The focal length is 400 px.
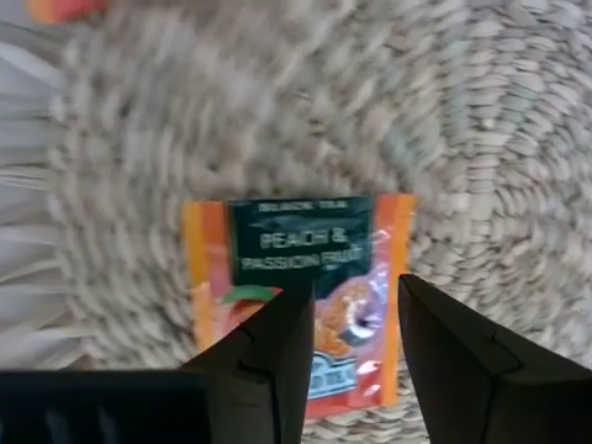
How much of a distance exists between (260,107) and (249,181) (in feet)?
0.065

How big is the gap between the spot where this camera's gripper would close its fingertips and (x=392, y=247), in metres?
0.021

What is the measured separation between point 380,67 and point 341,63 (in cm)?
1.2

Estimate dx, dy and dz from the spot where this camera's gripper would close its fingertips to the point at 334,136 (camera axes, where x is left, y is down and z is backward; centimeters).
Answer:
(0.7, -4.4, -0.3)

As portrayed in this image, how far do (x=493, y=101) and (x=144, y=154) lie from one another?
0.102 m

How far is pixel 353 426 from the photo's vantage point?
14.2 centimetres

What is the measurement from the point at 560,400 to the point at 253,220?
82mm

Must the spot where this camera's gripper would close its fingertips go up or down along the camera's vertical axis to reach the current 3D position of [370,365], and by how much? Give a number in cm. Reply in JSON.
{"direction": "down", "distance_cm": 2.7}

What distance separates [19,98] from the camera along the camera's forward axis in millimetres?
95

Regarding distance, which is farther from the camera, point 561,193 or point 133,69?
point 561,193

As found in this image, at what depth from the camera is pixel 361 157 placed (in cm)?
11.5

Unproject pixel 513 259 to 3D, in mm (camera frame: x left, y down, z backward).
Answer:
(-78, 13, -137)

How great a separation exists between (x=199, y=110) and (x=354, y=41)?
4.5 centimetres

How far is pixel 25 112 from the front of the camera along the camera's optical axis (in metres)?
0.096

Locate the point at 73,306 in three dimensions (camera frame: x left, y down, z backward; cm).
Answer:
(5.9, 2.3, -11.0)

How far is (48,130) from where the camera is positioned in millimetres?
98

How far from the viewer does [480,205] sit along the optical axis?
0.127 metres

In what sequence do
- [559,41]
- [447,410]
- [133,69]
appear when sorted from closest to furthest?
1. [447,410]
2. [133,69]
3. [559,41]

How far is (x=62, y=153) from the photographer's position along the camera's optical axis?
0.326 feet

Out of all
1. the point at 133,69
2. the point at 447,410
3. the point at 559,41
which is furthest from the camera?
the point at 559,41

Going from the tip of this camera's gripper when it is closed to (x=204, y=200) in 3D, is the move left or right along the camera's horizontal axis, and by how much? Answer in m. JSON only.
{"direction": "left", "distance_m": 0.042}

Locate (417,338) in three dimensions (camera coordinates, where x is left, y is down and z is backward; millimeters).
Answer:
(-27, 26, -88)

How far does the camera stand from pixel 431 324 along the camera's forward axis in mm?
79

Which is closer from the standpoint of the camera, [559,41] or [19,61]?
[19,61]

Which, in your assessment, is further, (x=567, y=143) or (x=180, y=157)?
(x=567, y=143)

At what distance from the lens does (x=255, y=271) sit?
0.113 m
